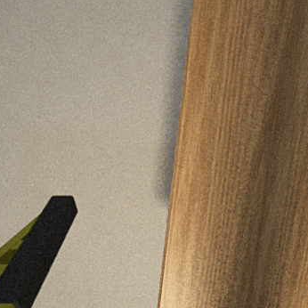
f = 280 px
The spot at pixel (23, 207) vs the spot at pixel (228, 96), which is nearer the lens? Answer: the spot at pixel (228, 96)
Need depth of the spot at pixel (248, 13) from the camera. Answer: approximately 0.180 meters
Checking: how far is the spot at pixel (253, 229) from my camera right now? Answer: approximately 0.212 meters
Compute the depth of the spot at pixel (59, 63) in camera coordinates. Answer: approximately 0.798 meters
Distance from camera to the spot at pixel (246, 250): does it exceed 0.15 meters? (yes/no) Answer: yes
